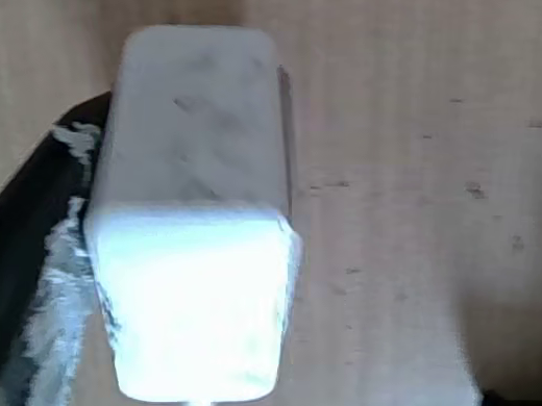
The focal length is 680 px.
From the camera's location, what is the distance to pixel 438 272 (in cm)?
17.7

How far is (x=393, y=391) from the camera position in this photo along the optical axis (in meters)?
0.194

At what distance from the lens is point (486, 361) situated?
186 millimetres

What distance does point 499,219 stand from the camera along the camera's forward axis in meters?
0.169

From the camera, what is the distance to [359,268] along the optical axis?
0.584 ft

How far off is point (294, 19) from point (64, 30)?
5.4 cm

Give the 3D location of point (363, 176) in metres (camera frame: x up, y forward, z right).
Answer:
(0.007, 0.167, 0.023)

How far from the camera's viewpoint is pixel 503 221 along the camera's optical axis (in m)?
0.169

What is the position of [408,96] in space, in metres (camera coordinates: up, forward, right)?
(0.025, 0.157, 0.032)

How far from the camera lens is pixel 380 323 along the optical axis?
18.5cm

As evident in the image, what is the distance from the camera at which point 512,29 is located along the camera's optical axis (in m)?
0.149

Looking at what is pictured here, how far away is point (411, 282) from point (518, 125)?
49 mm

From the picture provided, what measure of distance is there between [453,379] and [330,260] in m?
0.050

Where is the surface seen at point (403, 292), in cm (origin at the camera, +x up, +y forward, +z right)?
(-2.3, 18.1, 3.5)

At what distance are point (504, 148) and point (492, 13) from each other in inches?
1.29

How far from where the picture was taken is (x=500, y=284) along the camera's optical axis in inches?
6.97
